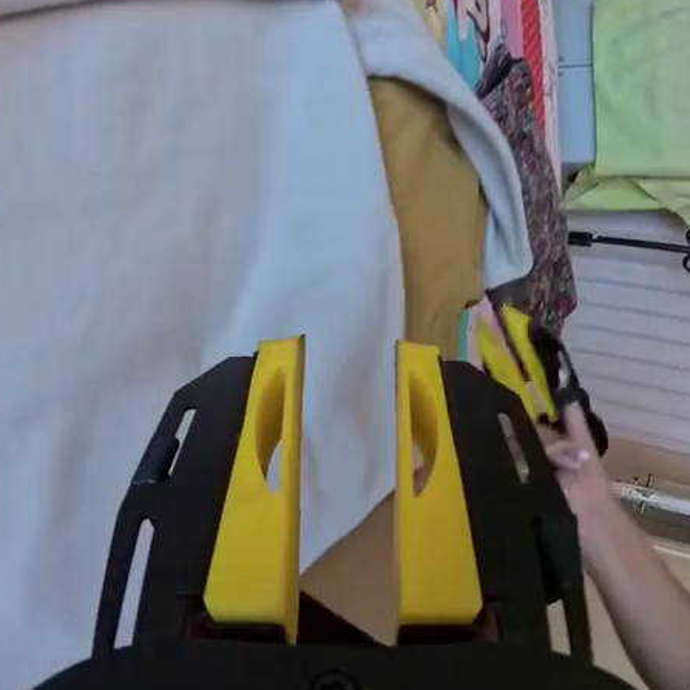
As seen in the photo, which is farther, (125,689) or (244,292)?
(244,292)

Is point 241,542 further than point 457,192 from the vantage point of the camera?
No

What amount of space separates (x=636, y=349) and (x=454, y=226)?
2110 mm

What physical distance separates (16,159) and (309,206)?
0.624 feet

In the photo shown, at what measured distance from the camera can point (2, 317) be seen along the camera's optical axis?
17.8 centimetres

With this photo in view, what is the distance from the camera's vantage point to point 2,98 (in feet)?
0.511

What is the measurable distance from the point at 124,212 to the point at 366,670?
0.789 feet

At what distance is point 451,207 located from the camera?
42.1 cm

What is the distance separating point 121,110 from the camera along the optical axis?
0.661ft

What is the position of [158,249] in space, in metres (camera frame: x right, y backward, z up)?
(-0.107, -0.234, 0.055)

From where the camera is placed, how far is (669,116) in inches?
51.29

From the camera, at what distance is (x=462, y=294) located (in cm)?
45.5

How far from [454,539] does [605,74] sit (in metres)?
2.044

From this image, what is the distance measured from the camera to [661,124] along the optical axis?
1.330m

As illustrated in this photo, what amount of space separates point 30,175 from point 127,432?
0.151 meters

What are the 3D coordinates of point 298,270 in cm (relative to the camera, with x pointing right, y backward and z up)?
(-3.1, -29.3, 5.1)

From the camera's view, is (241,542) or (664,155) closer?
(241,542)

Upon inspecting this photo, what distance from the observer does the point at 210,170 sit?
0.253 m

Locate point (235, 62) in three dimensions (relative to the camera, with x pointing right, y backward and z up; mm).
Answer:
(-73, -246, 186)

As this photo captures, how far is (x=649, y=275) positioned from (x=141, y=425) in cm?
232.0

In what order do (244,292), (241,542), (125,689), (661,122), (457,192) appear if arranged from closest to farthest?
(125,689)
(241,542)
(244,292)
(457,192)
(661,122)

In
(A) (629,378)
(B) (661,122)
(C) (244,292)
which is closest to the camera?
(C) (244,292)

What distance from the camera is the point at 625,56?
1322 millimetres
